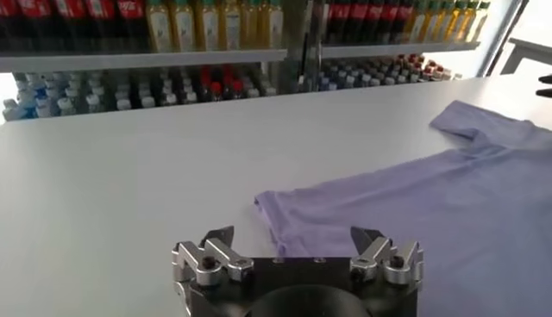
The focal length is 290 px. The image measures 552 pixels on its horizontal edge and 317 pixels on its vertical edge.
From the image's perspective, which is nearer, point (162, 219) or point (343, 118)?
point (162, 219)

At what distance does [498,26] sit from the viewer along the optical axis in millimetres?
1724

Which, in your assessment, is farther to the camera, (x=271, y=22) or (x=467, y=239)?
(x=271, y=22)

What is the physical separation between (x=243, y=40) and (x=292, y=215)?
0.815 metres

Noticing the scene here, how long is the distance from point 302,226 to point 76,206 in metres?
0.215

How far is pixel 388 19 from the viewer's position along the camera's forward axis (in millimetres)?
1082

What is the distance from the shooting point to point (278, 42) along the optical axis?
96.7 cm

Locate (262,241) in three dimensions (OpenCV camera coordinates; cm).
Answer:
(-1.2, 7.0, 25.4)

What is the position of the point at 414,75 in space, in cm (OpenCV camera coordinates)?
(63.7, -40.4, 130.2)

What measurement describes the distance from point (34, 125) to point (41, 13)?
1.792 ft

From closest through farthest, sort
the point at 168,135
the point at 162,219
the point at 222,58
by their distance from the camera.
the point at 162,219
the point at 168,135
the point at 222,58

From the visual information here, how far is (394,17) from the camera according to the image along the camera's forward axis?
43.20 inches

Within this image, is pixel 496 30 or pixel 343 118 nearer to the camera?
pixel 343 118

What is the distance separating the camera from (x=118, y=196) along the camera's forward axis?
28.1 cm

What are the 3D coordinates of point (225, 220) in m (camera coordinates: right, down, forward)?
(-0.048, 0.054, 0.269)

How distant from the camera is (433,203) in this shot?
1.016 feet

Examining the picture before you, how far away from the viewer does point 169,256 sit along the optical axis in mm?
234

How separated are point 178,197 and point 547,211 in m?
0.395

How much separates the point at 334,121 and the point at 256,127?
0.404ft

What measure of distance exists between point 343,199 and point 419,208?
0.081 m

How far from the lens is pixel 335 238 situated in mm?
262

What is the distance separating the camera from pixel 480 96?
580 millimetres

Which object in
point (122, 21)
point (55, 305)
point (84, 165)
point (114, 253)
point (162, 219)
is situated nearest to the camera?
point (55, 305)
